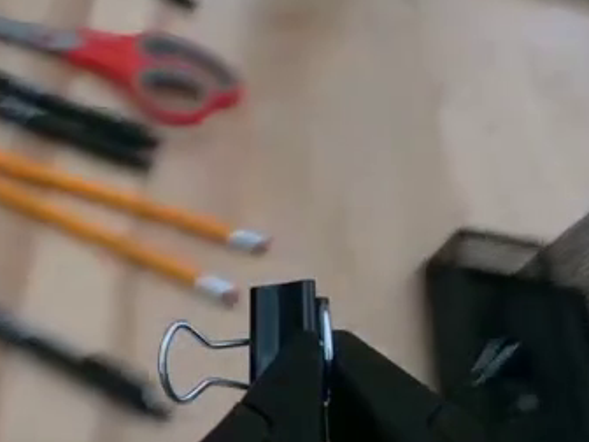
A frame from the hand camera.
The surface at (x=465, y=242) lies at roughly 12 in from the camera.
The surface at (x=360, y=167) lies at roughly 14 in from the camera.
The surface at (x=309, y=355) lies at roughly 4 in from the camera.
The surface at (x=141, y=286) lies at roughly 10 in from the camera.
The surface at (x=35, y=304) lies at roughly 9 in from the camera.
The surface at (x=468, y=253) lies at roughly 12 in from the camera.
